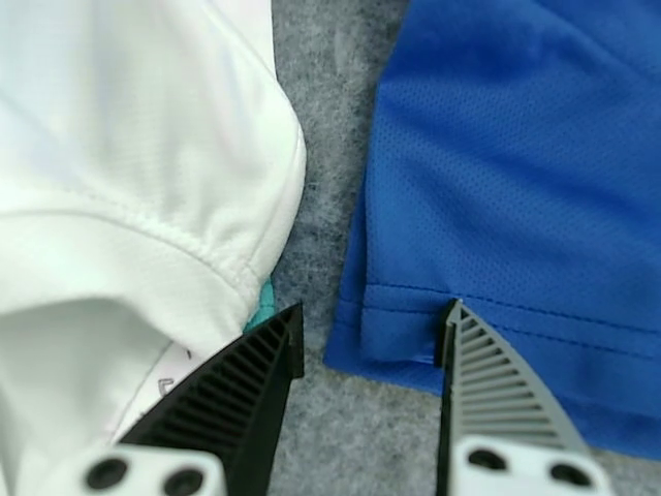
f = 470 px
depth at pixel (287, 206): 5 inches
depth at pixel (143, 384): 5 inches
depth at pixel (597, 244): 5 inches
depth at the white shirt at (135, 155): 5 inches
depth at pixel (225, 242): 5 inches
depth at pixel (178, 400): 4 inches
